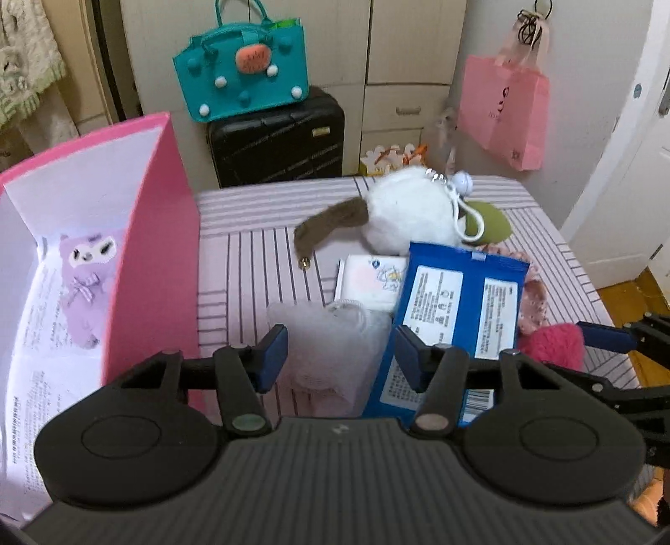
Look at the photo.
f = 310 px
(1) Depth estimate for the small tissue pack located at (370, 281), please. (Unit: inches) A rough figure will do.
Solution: Looks like 8in.
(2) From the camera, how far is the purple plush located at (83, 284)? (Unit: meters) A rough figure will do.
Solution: Roughly 0.18m from the viewpoint.
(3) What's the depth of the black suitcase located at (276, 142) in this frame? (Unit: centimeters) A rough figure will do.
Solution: 72cm.
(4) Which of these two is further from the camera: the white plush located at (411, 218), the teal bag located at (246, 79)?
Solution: The teal bag sits farther back.
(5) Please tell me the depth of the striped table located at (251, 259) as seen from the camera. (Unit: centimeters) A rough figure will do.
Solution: 25cm, roughly.
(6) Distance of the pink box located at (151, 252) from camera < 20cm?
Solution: yes
